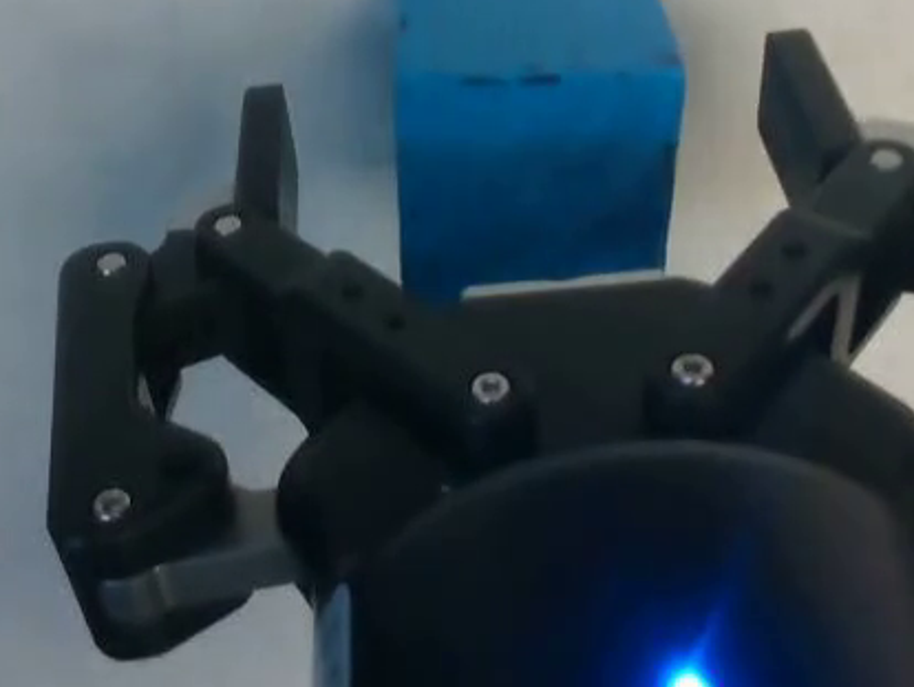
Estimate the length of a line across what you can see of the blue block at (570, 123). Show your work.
Actual span ≈ 4.7 cm
Endpoints: (392, 128), (682, 120)
Span in the image = √((682 - 392)² + (128 - 120)²) = 290 px
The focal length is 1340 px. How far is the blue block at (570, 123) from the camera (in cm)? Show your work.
Distance from the camera = focal length · actual span / span in the image = 1340 · 4.7 / 290 = 21.7 cm
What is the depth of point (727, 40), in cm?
27.5
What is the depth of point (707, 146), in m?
0.290
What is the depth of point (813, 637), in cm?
10.4
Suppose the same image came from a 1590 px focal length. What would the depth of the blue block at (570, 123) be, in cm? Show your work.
Distance from the camera = focal length · actual span / span in the image = 1590 · 4.7 / 290 = 25.8 cm
